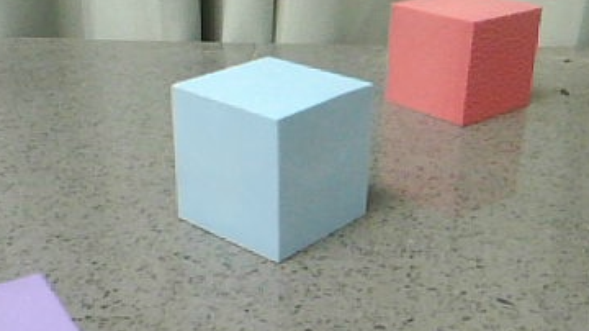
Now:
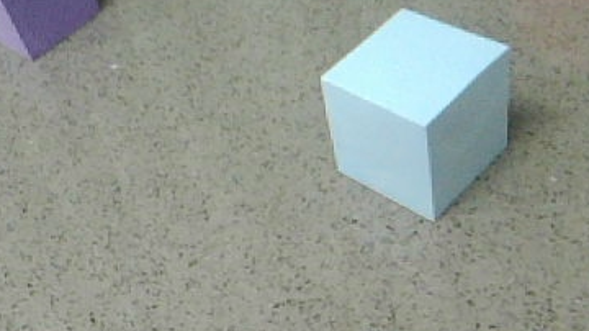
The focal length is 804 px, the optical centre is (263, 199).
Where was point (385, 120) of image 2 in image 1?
[234, 124]
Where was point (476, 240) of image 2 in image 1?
[324, 280]
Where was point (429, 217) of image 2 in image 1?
[273, 257]
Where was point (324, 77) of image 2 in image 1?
[175, 85]
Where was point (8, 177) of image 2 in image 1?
out of view
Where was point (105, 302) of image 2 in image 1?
out of view
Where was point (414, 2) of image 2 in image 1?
hidden
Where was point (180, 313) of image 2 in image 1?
out of view
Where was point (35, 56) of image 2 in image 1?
out of view
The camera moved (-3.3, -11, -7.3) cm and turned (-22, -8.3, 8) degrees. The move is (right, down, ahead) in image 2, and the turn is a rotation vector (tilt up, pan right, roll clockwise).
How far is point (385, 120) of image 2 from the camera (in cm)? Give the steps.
In image 1: (234, 124)
Lens distortion: small
Corrected for the turn = (234, 124) rotated by (22, 8.3, -8) degrees = (320, -220)
Disparity in y = -220 - 120 = -340 px
Pixels from centre = -220 - 199 = -419 px
Depth = (focal length * move down - pixels from centre * move ahead) / disparity = (804 * (-11) - (-419) * (-7.3)) / (-340) = (-8844 - 3058.7) / (-340) = -11902.7 / (-340) = 35.0 cm
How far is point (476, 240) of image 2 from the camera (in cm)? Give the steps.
In image 1: (324, 280)
Lens distortion: small
Corrected for the turn = (324, 280) rotated by (22, 8.3, -8) degrees = (438, -55)
Disparity in y = -55 - 240 = -295 px
Pixels from centre = -55 - 199 = -254 px
Depth = (focal length * move down - pixels from centre * move ahead) / disparity = (804 * (-11) - (-254) * (-7.3)) / (-295) = (-8844 - 1854.2) / (-295) = -10698.2 / (-295) = 36.3 cm
